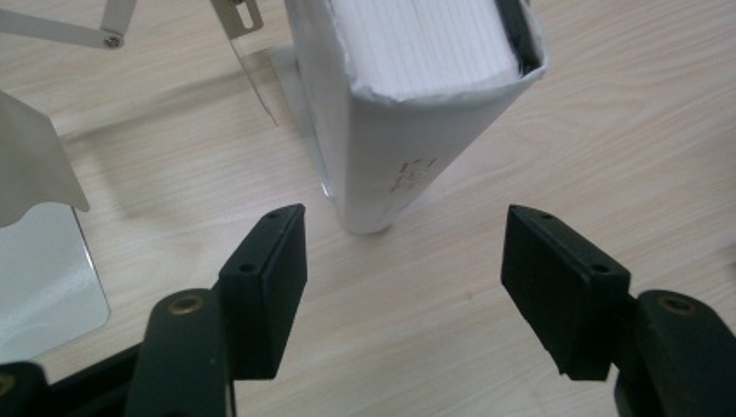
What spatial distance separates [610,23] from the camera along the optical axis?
0.325 meters

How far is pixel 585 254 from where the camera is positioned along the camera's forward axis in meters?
0.077

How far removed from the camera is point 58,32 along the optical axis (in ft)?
0.673

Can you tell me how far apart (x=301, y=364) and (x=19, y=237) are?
20.9 centimetres

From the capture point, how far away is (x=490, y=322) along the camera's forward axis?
0.272 m

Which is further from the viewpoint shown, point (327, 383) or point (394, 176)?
point (327, 383)

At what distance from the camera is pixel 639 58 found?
322mm

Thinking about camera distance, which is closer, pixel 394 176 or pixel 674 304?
pixel 674 304

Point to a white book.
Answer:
[417,96]

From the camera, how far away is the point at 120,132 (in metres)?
0.275

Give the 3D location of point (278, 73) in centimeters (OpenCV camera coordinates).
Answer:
(-6.9, -10.4, 29.0)

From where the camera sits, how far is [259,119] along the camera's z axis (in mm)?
285

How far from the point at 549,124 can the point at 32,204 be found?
1.133 ft

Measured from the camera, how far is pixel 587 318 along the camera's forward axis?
0.072m

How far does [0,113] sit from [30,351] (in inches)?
5.96

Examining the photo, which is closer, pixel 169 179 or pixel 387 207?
pixel 387 207

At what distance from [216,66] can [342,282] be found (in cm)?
19.1

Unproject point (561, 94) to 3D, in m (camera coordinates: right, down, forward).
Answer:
(0.159, -0.094, 0.309)
